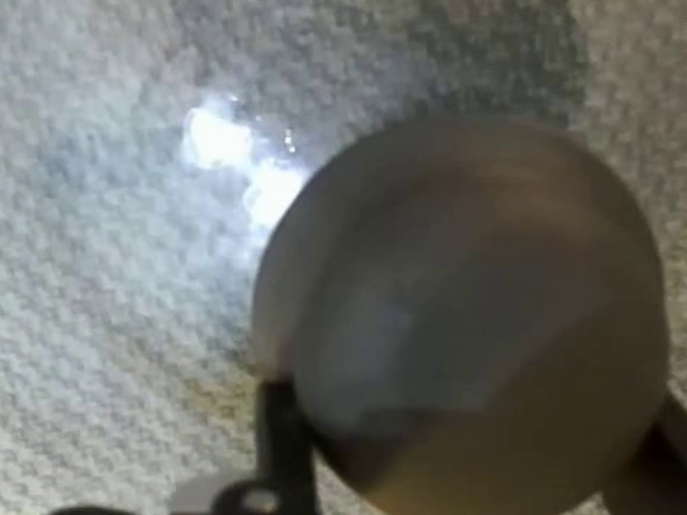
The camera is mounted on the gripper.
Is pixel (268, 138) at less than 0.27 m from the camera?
Yes.
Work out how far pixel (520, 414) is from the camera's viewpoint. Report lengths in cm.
14.2 cm from the camera.
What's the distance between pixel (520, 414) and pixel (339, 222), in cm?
Just about 3.7 cm.
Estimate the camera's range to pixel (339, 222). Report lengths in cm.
Looks like 15.3 cm.
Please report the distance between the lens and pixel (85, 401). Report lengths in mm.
The camera is 197 mm from pixel (85, 401).
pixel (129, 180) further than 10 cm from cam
Yes.
